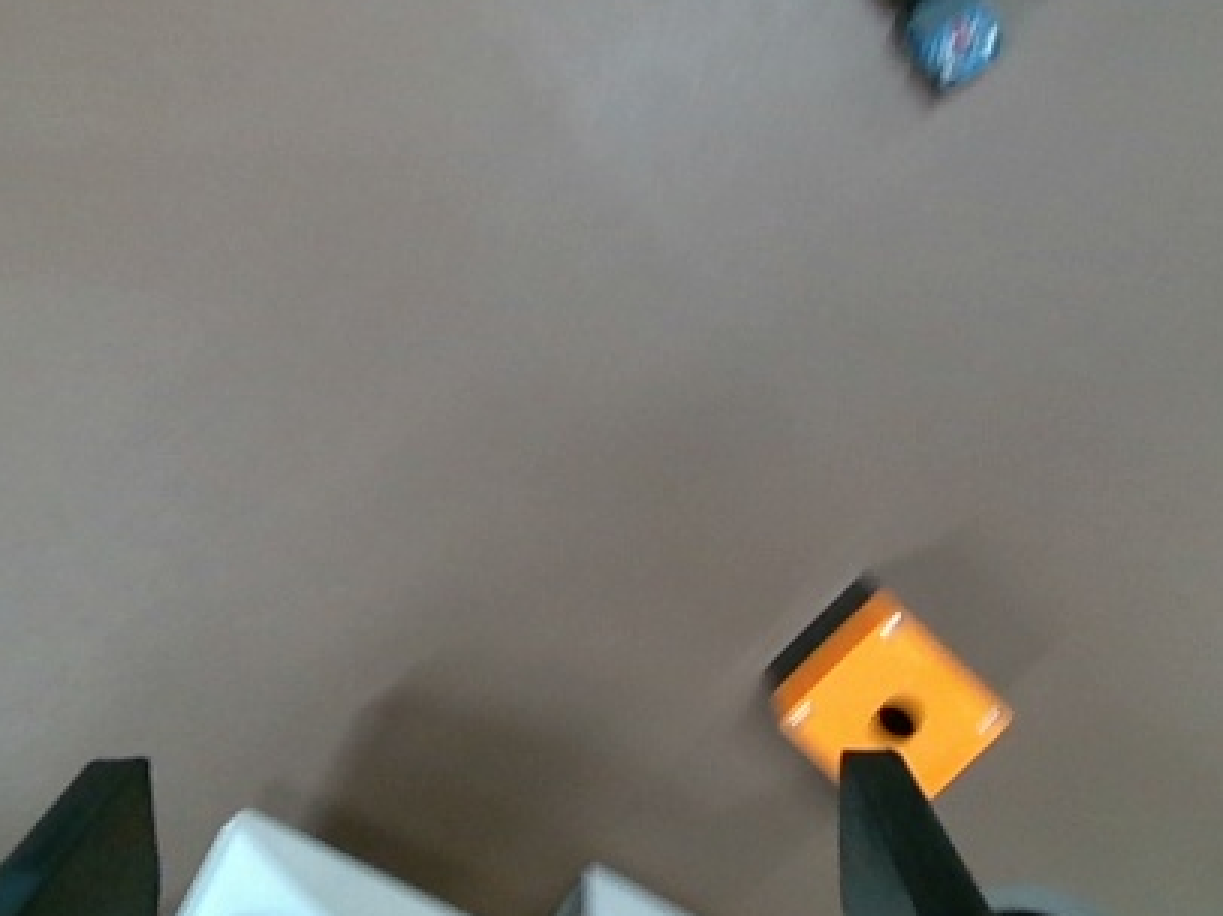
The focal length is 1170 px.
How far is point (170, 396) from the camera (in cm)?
59.1
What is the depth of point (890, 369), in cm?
58.0
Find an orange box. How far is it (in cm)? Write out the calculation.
Pixel: (863, 679)
Edges: (820, 765), (942, 644)
Size in the image = sqrt((942 - 820)**2 + (765 - 644)**2) = 172 px
Actual size ~ 8.0 cm
Depth = focal length * actual size / size in the image = 1170 * 8.0 / 172 = 54.4 cm
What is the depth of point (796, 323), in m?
0.579
